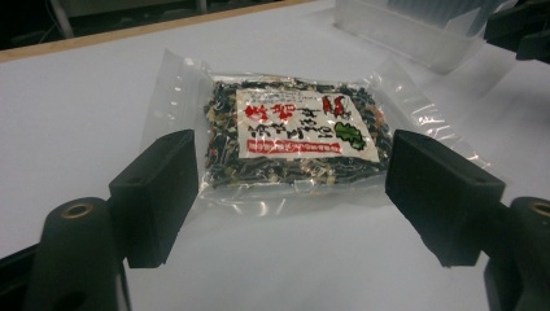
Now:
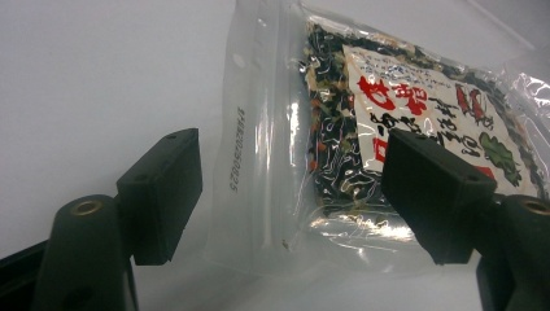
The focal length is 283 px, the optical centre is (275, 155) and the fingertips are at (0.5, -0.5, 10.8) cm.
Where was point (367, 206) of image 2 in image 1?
[241, 179]
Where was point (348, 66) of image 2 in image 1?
[237, 102]
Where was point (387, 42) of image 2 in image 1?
[271, 80]
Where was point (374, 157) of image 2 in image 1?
[246, 150]
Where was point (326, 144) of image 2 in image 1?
[216, 149]
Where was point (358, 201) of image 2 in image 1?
[235, 177]
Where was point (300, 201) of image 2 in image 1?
[203, 184]
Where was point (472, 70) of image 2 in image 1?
[345, 83]
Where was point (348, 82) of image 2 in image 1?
[236, 111]
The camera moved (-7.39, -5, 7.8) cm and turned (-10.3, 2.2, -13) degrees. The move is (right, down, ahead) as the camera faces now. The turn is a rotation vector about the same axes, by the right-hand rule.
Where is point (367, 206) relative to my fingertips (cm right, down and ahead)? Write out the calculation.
Match in image 1: (241, 179)
Lens distortion: small
Corrected for the turn = (241, 179) rotated by (10.3, -2.2, 13) degrees = (231, 119)
Parallax in x = 231 - 367 = -136 px
Pixels from centre = 231 - 275 = -44 px
Depth = (focal length · move right - pixels from centre · move ahead) / parallax = (283 · (-7.39) - (-44) · 7.8) / (-136) = (-2091.37 - (-343.2)) / (-136) = -1748.17 / (-136) = 12.9 cm
Right of the camera = (x - centre x) · depth / focal length = (367 - 275) · 12.9 / 283 = 4.2 cm
Down from the camera = (y - centre y) · depth / focal length = (206 - 155) · 12.9 / 283 = 2.3 cm
From the fingertips = (right, down, depth) - fingertips = (4.2, 2.3, 12.9) - (0.5, -0.5, 10.8) = (3.7, 2.8, 2.1) cm
Between the fingers? no
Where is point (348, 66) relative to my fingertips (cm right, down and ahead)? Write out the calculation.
Match in image 1: (237, 102)
Lens distortion: small
Corrected for the turn = (237, 102) rotated by (10.3, -2.2, 13) degrees = (243, 38)
Parallax in x = 243 - 348 = -105 px
Pixels from centre = 243 - 275 = -32 px
Depth = (focal length · move right - pixels from centre · move ahead) / parallax = (283 · (-7.39) - (-32) · 7.8) / (-105) = (-2091.37 - (-249.6)) / (-105) = -1841.77 / (-105) = 17.5 cm
Right of the camera = (x - centre x) · depth / focal length = (348 - 275) · 17.5 / 283 = 4.5 cm
Down from the camera = (y - centre y) · depth / focal length = (66 - 155) · 17.5 / 283 = -5.5 cm
From the fingertips = (right, down, depth) - fingertips = (4.5, -5.5, 17.5) - (0.5, -0.5, 10.8) = (4.0, -5.0, 6.7) cm
Between the fingers? no
